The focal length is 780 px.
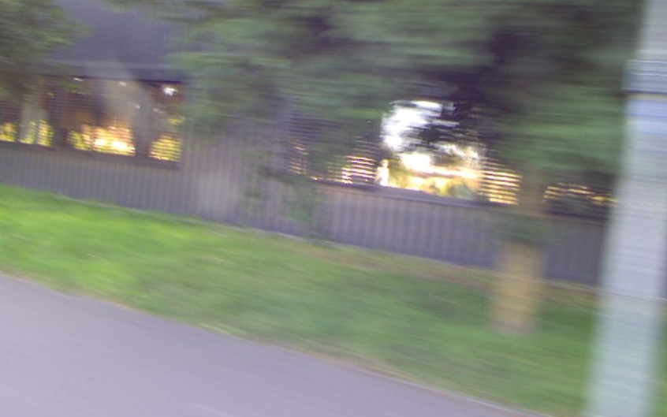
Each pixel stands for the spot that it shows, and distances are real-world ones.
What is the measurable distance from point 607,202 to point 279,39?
7390 millimetres

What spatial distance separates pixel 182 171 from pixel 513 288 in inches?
384

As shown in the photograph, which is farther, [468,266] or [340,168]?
[468,266]

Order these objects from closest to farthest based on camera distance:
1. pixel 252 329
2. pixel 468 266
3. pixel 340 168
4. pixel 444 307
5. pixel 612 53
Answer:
pixel 612 53 < pixel 340 168 < pixel 252 329 < pixel 444 307 < pixel 468 266

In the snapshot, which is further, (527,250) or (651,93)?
(527,250)

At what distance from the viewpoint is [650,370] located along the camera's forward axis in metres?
6.33

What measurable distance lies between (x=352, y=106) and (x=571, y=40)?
1.60 metres

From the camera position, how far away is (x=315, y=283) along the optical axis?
335 inches

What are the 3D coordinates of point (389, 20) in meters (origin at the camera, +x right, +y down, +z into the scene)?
(0.37, -1.22, 5.24)

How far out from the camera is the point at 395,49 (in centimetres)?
487

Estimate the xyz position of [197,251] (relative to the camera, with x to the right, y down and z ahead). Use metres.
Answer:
(-1.79, 0.55, 10.14)

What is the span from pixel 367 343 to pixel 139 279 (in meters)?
2.83

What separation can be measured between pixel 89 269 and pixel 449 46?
17.0 feet

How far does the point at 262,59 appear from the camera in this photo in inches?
236

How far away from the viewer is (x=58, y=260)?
28.2ft

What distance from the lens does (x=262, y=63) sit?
6.10 metres

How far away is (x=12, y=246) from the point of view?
9.21 metres

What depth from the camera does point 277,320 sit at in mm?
6943

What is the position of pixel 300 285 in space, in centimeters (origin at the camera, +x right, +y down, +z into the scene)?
(-35, 79, 819)

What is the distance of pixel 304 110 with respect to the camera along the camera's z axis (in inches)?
241

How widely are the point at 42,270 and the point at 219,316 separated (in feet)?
7.72

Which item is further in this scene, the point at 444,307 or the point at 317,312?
the point at 444,307

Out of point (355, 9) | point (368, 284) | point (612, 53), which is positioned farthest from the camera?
point (368, 284)
